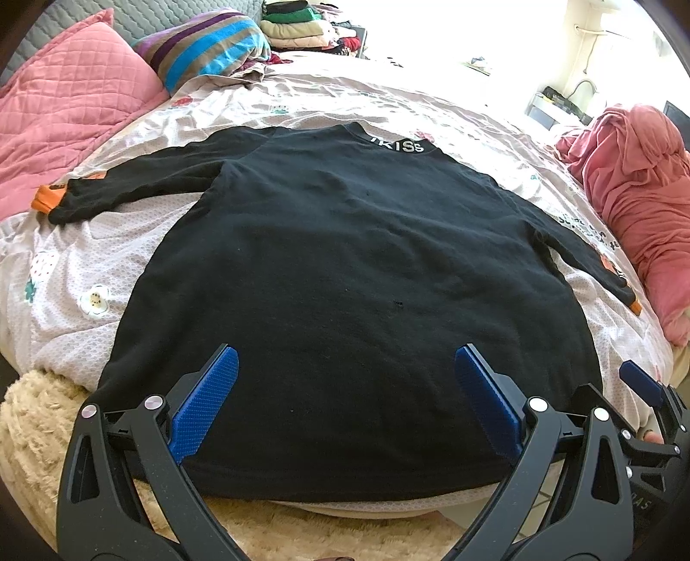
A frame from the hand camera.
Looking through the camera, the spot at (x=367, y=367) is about 15.3 centimeters away.
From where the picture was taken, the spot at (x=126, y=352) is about 11.5 centimeters away.
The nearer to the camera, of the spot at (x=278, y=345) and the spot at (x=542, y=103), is the spot at (x=278, y=345).
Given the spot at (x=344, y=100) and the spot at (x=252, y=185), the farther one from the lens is the spot at (x=344, y=100).
